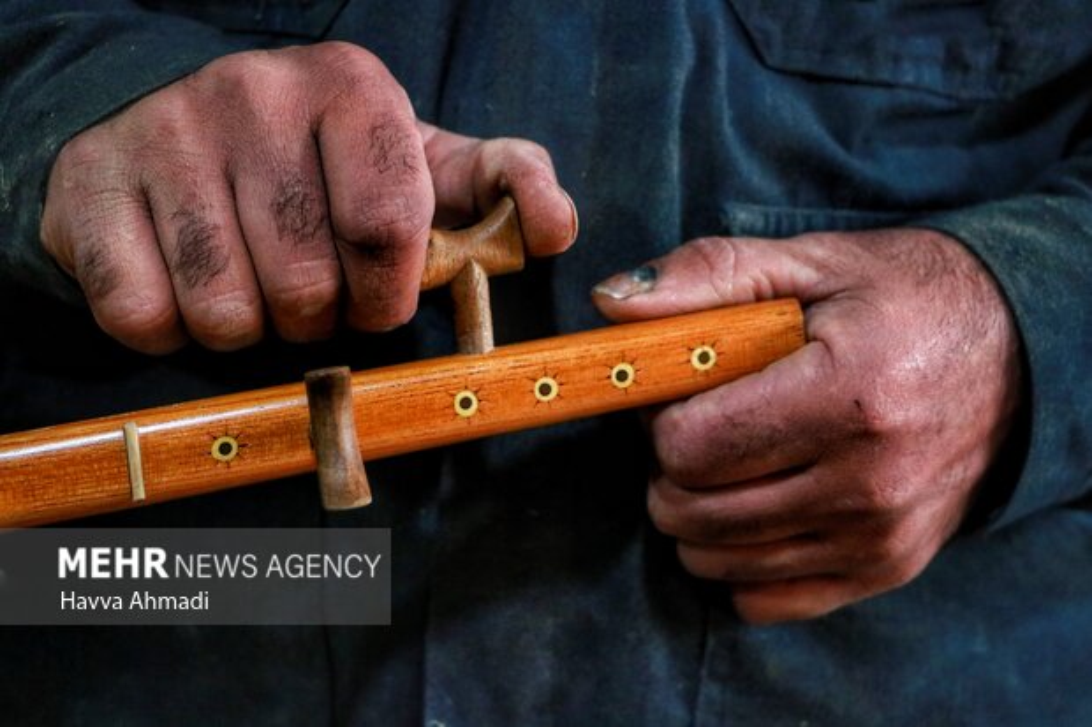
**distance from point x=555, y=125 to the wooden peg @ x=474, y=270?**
~68 millimetres.

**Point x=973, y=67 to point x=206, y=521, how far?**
~248 millimetres.

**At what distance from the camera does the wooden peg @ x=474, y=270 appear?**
~387 millimetres.

